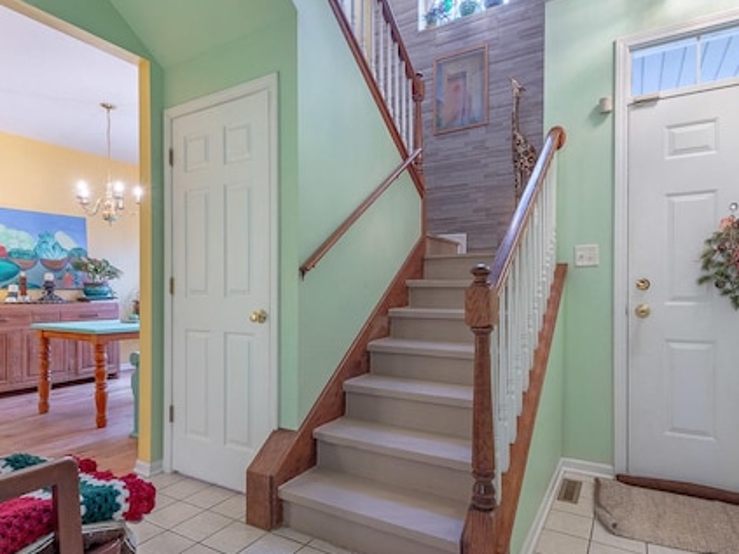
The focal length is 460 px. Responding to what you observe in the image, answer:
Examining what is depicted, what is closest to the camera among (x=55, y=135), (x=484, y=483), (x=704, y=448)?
(x=484, y=483)

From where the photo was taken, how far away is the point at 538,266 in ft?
7.29

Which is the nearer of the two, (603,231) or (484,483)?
(484,483)

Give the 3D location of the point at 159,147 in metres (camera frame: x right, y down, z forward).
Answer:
(-1.24, -0.75, 2.81)

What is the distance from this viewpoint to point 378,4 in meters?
3.17

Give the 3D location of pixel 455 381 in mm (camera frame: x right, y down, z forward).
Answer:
(459, 569, 2411)

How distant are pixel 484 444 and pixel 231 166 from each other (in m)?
1.92

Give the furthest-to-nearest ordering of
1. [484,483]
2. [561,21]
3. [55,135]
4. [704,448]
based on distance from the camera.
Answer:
[55,135] → [561,21] → [704,448] → [484,483]

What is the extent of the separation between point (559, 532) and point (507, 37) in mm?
4128

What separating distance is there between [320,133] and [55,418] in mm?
3338

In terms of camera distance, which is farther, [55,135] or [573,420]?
[55,135]

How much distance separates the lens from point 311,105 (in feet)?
7.91

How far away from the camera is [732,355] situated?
7.32ft

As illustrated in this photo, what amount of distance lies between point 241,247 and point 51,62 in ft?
8.68

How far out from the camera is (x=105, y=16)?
8.46 feet

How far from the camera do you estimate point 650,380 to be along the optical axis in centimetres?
240

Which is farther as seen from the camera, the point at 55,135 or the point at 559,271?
the point at 55,135

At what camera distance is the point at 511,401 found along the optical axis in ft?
5.58

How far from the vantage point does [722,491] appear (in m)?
2.17

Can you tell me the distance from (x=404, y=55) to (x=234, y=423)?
274 cm

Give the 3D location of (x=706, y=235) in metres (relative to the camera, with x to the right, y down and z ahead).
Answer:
(1.71, -0.20, 2.31)

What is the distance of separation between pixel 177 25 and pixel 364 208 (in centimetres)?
139

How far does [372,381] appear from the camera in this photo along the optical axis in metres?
2.48
